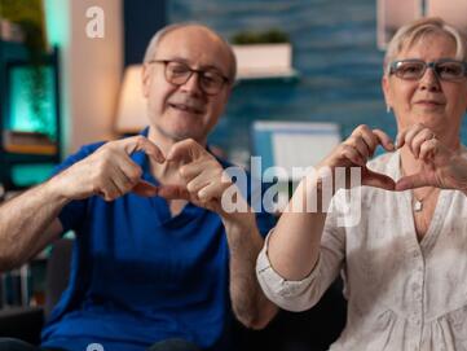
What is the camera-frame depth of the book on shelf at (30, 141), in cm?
323.4
